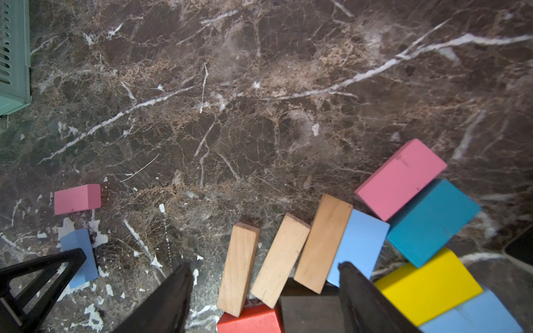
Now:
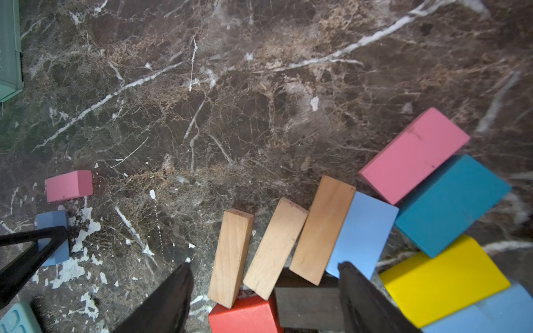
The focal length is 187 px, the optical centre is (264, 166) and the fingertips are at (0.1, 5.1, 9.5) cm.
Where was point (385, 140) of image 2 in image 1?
[377, 164]
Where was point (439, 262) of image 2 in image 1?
[424, 271]
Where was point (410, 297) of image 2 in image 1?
[401, 302]
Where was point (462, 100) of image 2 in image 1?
[440, 132]
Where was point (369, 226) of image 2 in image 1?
[364, 239]
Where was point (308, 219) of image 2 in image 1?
[311, 233]
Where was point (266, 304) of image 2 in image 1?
[272, 312]
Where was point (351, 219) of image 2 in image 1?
[349, 233]
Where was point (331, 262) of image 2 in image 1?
[331, 273]
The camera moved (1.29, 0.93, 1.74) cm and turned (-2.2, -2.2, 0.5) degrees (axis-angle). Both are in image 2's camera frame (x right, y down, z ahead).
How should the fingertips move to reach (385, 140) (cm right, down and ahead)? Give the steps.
Match in image 1: (377, 164)
Lens distortion: small, but non-square pixels can throw off triangulation
Estimated depth ~ 14.4 cm
Right of the camera = (x - centre x) * depth / focal length = (385 - 264) * 14.4 / 187 = 9.3 cm
Down from the camera = (y - centre y) * depth / focal length = (140 - 166) * 14.4 / 187 = -2.0 cm
From the fingertips = (right, down, depth) - fingertips = (9.3, -2.0, 14.4) - (0.1, 5.1, 9.5) = (9.2, -7.1, 4.9) cm
Is that point where the fingertips would close? no
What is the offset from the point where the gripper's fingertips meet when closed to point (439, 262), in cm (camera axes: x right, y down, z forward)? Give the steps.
Match in image 1: (424, 271)
Lens distortion: small
With the camera's turn undone = (424, 271) rotated by (2.2, 2.2, -0.5) degrees = (434, 264)
Shift in x = 434 - 439 = -5 px, too small to triangulate
Estimated depth ~ 12.0 cm
Right of the camera ~ 11.3 cm
Down from the camera ~ 5.8 cm
From the fingertips = (right, down, depth) - fingertips = (11.3, 5.8, 12.0) - (0.1, 5.1, 9.5) = (11.2, 0.7, 2.5) cm
Is that point where the fingertips would close? no
